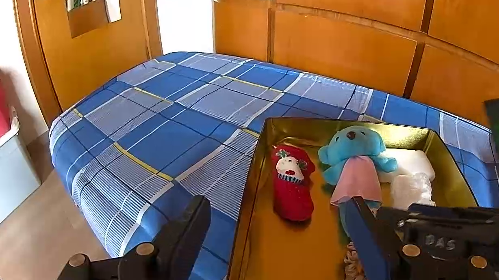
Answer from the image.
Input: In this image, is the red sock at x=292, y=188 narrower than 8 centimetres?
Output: yes
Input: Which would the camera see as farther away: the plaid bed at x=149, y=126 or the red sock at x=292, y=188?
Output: plaid bed
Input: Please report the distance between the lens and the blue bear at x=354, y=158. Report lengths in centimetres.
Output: 29.6
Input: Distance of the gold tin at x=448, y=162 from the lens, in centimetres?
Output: 29.6
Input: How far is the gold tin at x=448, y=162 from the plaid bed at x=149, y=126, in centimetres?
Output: 49.8
